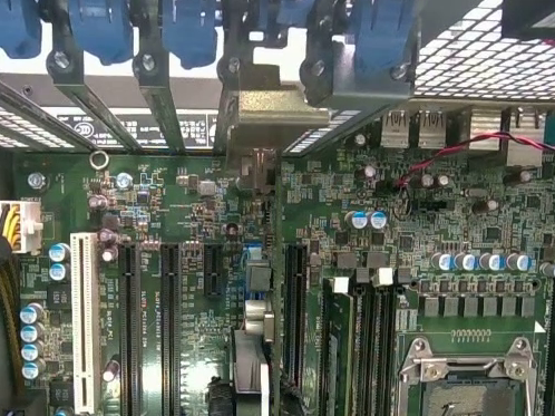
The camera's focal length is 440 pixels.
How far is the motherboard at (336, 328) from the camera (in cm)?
22.5
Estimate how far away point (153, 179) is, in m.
0.21
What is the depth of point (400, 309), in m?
0.23
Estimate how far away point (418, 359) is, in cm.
22.6
